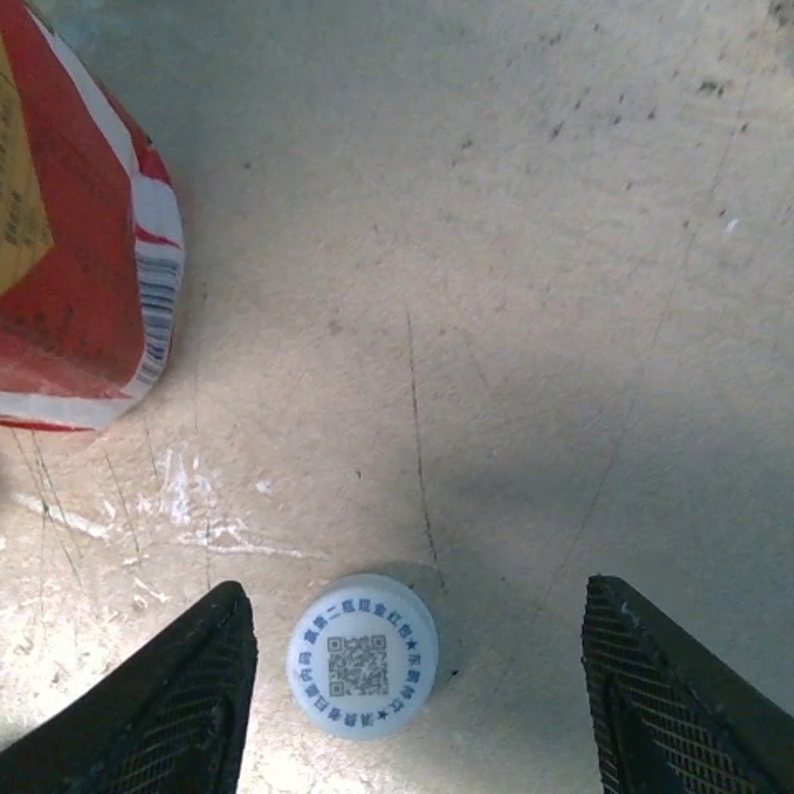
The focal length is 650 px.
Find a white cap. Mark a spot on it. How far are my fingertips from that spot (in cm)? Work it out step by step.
Where the fingertips would meet: at (420, 614), depth ≈ 9.6 cm
White cap: at (364, 649), depth ≈ 13.2 cm
Forward = object depth - fingertip depth = 13.2 - 9.6 = 3.6 cm
Right of the fingertips ≈ -1.1 cm
Down from the fingertips ≈ 2.0 cm
Total distance = √(forward² + right² + down²) = √(3.6² + (-1.1)² + 2.0²) = 4.3 cm
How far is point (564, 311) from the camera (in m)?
0.145
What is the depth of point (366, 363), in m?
0.145
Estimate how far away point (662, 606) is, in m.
0.136
